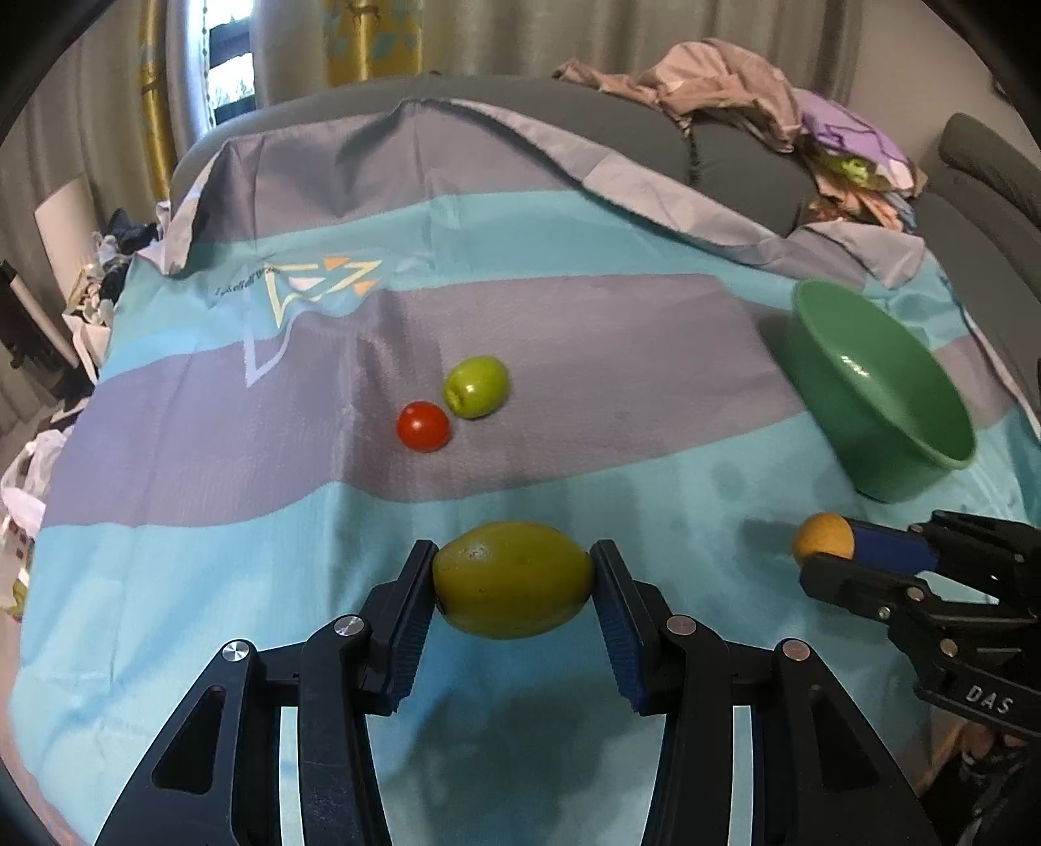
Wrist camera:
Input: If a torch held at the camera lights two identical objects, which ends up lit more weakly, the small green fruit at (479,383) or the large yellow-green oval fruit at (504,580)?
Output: the small green fruit
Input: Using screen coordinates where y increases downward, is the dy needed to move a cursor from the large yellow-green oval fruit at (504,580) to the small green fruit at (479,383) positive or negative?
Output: negative
